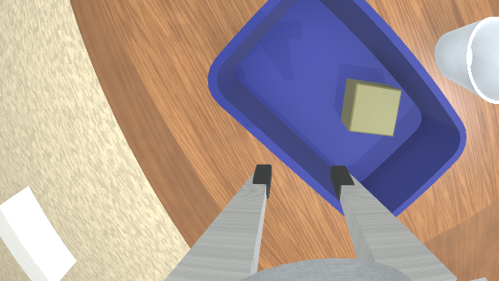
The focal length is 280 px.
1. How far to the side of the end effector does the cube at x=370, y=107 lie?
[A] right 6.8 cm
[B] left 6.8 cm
A
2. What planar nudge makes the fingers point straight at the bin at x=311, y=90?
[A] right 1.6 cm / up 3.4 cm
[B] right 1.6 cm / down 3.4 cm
A
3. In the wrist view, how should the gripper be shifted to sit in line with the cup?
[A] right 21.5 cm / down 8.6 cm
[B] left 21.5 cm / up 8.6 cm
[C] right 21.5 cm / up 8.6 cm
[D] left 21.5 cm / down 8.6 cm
C
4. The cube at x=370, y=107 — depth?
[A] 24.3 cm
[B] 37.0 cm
A
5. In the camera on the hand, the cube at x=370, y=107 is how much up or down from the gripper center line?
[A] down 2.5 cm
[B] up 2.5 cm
B
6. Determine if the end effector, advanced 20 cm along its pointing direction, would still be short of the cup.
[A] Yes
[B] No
B
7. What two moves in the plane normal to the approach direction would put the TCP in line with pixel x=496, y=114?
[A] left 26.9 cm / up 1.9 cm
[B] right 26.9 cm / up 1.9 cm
B
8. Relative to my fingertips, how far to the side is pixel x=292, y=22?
left 0.3 cm
